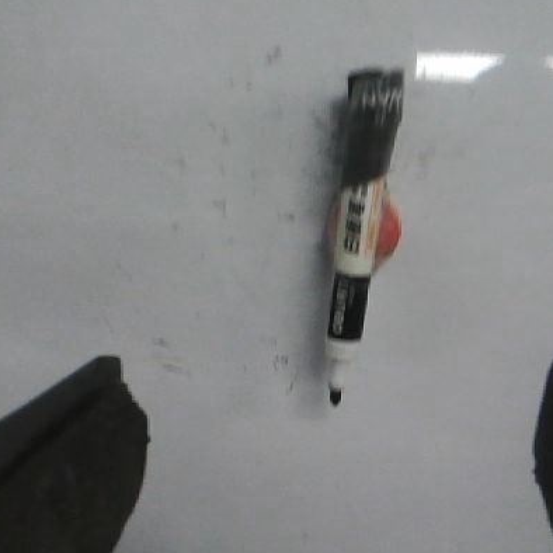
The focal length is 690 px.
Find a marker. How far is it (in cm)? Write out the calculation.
Position in the image: (375, 90)
Edge pixels: (351, 359), (377, 70)
Apparent span = √((377 − 351)² + (359 − 70)²) = 290 px
Actual span ≈ 11.2 cm
Distance = focal length × actual span / apparent span = 690 × 11.2 / 290 = 26.6 cm
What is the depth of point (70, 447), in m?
0.09
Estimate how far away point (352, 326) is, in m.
0.27
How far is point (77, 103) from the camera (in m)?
0.28
